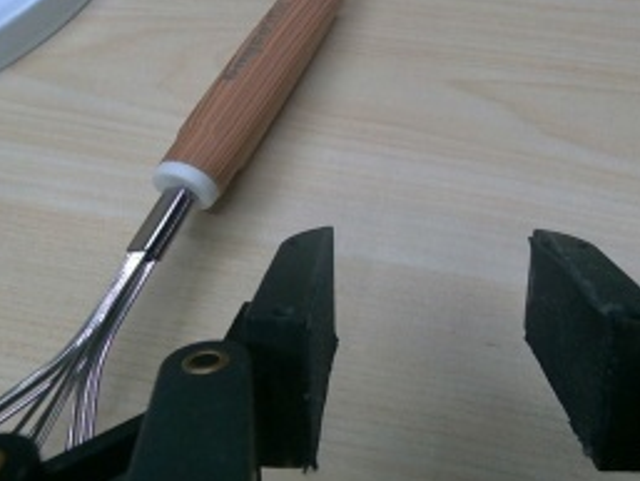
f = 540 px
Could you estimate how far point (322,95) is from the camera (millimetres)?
That's 182 mm.
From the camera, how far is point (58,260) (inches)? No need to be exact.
7 in.
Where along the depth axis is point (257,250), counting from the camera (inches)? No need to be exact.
Depth: 6 in.
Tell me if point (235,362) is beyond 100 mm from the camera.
No
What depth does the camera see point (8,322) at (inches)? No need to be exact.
Close to 6 in.
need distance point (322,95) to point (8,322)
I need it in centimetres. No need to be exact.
The distance is about 11 cm.
